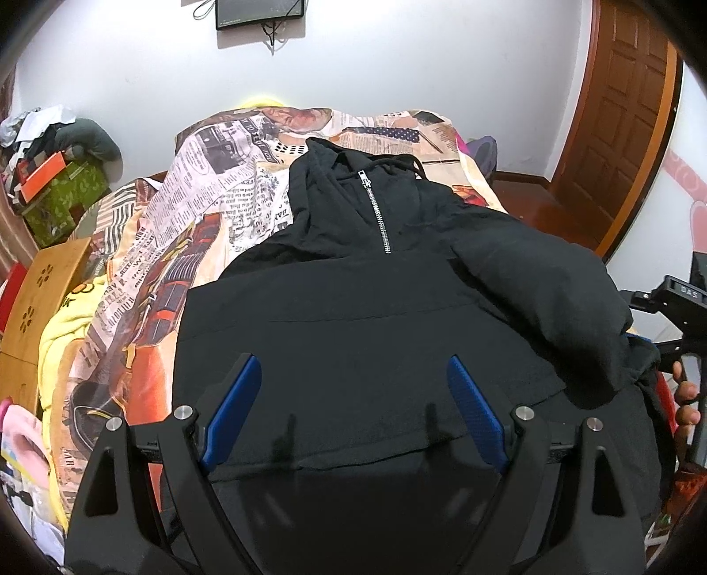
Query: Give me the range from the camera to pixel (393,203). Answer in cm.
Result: 30.3
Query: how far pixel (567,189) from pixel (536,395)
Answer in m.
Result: 2.158
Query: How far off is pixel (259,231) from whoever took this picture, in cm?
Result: 37.7
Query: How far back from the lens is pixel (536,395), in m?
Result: 0.152
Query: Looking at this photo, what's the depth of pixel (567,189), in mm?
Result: 1495
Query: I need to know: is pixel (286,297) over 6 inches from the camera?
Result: yes
